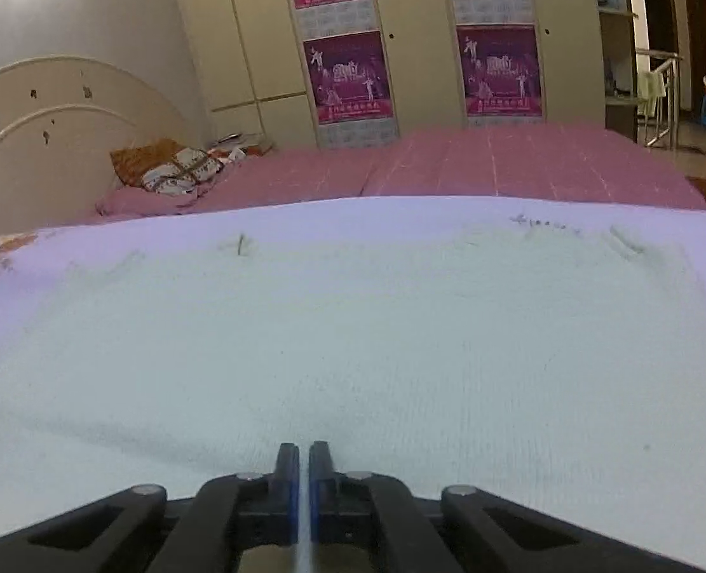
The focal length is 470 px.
Prompt: Quick one: pixel (x=314, y=124) nearer the lens than the pink bed seen at (x=509, y=168)?
Response: No.

Prompt: What's farther from the viewpoint: pixel (x=86, y=48) or pixel (x=256, y=80)?
Response: Pixel (x=256, y=80), I'd say.

Prompt: the depth at pixel (x=577, y=12)?
Response: Somewhere near 1.77 m.

Prompt: What's the range from the camera to pixel (x=195, y=65)?
Response: 2.14 m from the camera.

Prompt: Pixel (x=340, y=117) is how far from the camera?
Response: The camera is 2.22 m from pixel (x=340, y=117).

Prompt: Find the depth of pixel (x=255, y=53).
Response: Its depth is about 2.10 m.

